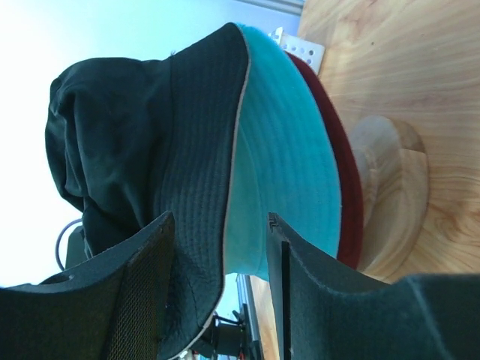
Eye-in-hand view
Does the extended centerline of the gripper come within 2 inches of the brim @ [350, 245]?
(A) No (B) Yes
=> A
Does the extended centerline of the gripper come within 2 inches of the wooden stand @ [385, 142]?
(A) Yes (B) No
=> B
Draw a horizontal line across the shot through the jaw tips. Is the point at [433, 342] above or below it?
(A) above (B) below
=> B
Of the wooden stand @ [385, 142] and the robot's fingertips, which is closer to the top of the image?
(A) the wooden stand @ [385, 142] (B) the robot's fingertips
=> A
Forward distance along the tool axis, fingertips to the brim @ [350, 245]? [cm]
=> 2.2 centimetres
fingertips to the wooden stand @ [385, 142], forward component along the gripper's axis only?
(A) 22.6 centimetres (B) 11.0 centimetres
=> B
